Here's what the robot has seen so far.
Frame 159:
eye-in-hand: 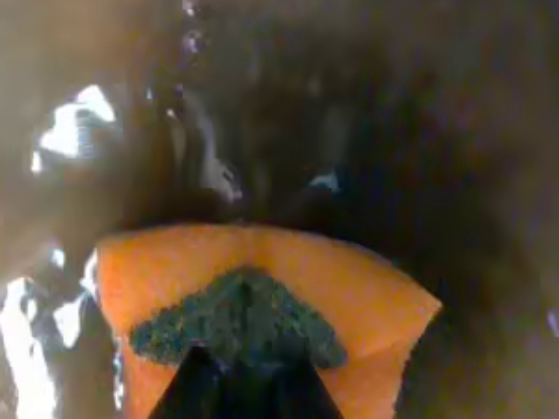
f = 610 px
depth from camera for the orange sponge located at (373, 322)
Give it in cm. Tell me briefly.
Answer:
Roughly 9.0 centimetres from the viewpoint.
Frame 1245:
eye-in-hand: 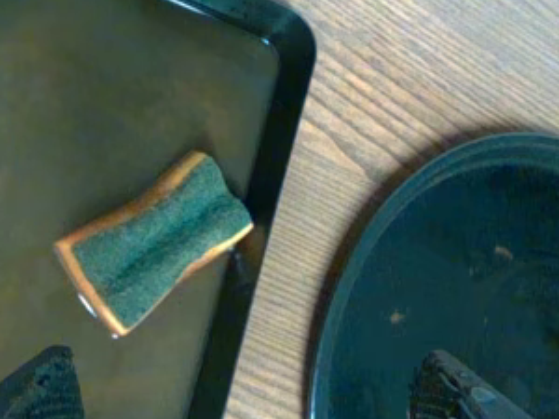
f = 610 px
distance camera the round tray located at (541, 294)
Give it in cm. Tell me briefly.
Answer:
About 44.4 centimetres from the camera.
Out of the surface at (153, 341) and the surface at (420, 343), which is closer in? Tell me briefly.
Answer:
It's the surface at (153, 341).
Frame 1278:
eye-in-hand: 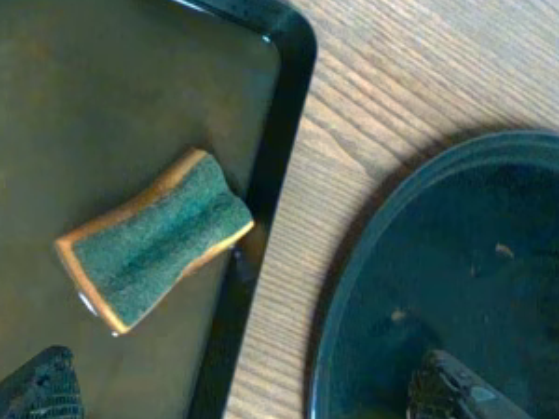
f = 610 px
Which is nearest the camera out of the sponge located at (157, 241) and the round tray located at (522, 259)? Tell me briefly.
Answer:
The sponge, it seems.
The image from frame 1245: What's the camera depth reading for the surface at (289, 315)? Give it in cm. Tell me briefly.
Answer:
36.7 centimetres, roughly.
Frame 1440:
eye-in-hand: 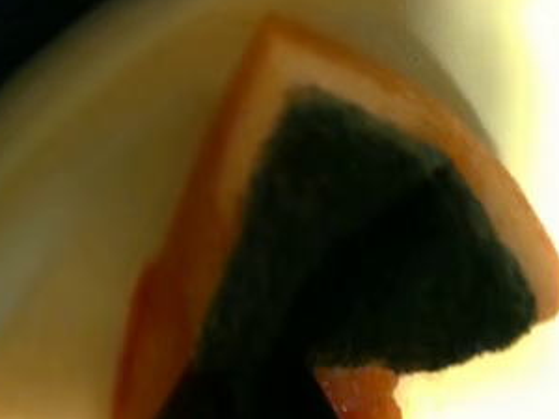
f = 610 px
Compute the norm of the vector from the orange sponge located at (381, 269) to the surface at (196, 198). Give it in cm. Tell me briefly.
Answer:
Around 3.5 centimetres, point to point.
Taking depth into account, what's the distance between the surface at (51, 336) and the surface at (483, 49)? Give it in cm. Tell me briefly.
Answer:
Best guess: 8.7 centimetres.
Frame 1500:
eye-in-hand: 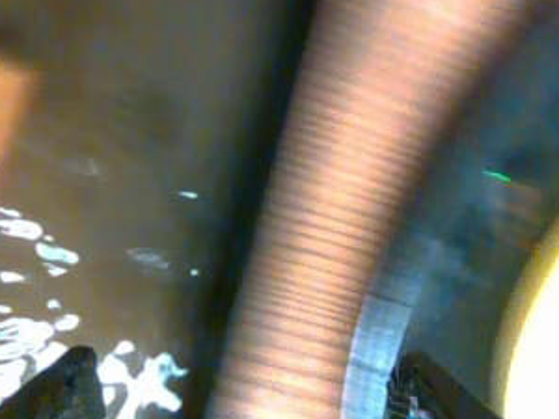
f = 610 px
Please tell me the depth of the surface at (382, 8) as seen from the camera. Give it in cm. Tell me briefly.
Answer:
18.4 centimetres, roughly.
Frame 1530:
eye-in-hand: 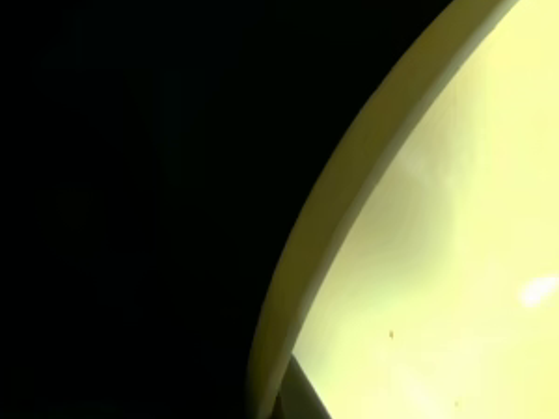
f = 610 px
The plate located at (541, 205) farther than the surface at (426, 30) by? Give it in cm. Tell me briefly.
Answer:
2.1 centimetres.
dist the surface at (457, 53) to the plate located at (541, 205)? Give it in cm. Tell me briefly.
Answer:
Around 3.8 centimetres, point to point.
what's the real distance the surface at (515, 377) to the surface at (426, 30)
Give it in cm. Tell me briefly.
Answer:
My estimate is 7.9 centimetres.
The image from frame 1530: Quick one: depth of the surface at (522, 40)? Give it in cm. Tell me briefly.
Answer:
9.9 centimetres.
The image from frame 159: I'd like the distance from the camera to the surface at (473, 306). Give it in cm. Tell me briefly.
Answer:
About 10.3 centimetres.
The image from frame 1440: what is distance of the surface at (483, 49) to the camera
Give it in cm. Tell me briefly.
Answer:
It's roughly 10.5 centimetres from the lens.
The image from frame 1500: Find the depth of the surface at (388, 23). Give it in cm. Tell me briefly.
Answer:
Approximately 18.6 centimetres.
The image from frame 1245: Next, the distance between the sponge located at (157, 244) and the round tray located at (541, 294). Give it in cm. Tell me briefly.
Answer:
I get 28.5 centimetres.
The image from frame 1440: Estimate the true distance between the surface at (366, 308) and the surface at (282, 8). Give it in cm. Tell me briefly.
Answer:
It's about 5.3 centimetres.
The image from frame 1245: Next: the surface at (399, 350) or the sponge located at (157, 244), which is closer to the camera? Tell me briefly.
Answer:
The sponge located at (157, 244), by the look of it.
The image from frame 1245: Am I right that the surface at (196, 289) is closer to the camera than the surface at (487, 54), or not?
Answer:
yes
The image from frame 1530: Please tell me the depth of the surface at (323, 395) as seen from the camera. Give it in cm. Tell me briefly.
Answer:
Maybe 11.2 centimetres.
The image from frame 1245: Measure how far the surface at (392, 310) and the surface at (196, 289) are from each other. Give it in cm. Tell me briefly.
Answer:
12.9 centimetres
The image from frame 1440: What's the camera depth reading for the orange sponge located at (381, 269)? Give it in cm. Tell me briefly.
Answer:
Around 10.8 centimetres.
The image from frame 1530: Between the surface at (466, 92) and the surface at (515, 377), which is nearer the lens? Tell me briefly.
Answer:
The surface at (466, 92) is closer.
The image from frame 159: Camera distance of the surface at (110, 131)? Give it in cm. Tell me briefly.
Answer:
Roughly 9.9 centimetres from the viewpoint.
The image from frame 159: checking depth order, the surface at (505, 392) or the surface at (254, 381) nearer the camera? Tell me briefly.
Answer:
The surface at (254, 381) is closest.
